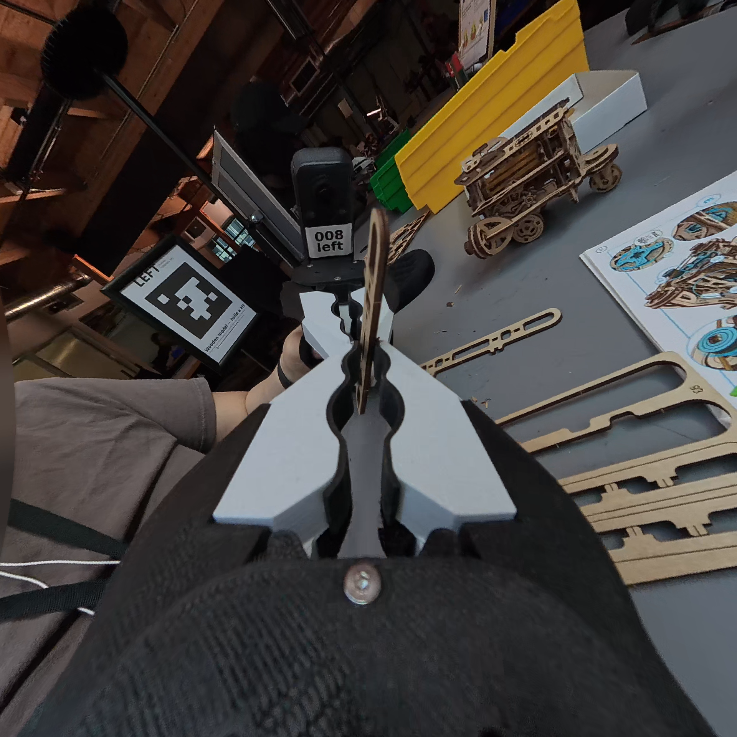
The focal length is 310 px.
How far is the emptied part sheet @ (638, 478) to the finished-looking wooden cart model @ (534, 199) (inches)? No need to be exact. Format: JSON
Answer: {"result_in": 9}
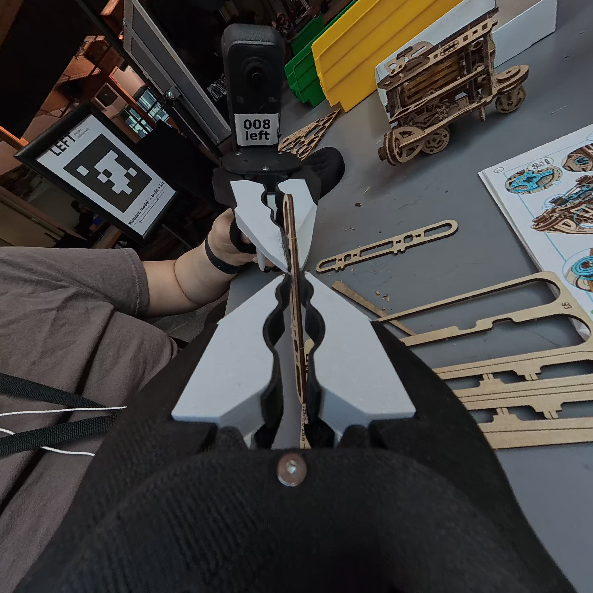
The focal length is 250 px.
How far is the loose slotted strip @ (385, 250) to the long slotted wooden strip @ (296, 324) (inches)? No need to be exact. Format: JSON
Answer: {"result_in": 5}
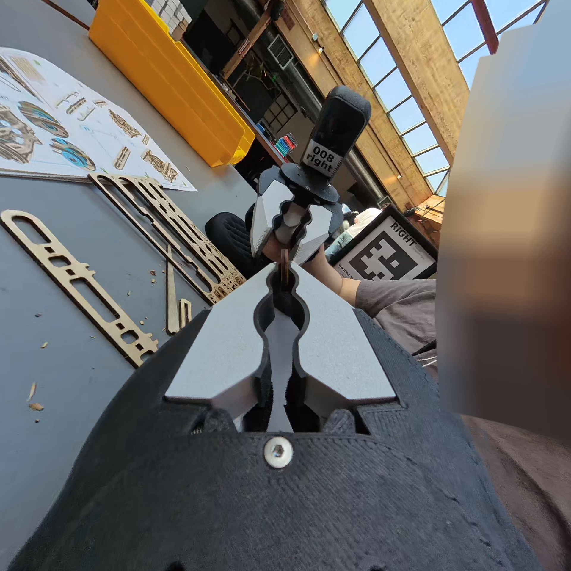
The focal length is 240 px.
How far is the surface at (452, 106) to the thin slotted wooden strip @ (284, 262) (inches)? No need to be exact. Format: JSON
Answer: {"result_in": 197}
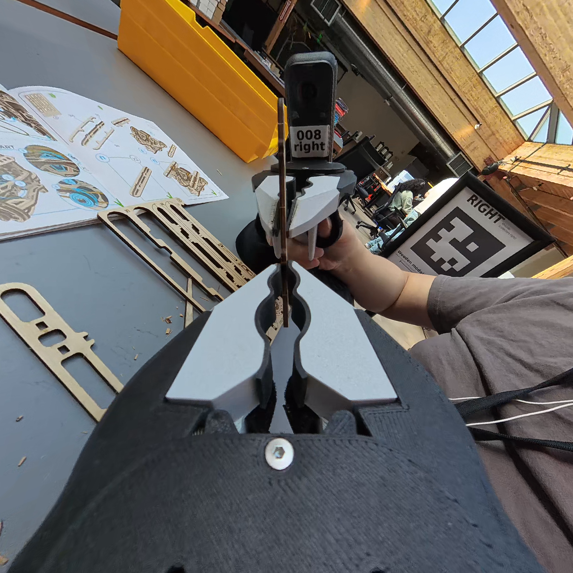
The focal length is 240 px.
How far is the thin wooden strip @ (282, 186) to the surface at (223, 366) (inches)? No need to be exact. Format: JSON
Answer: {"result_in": 4}
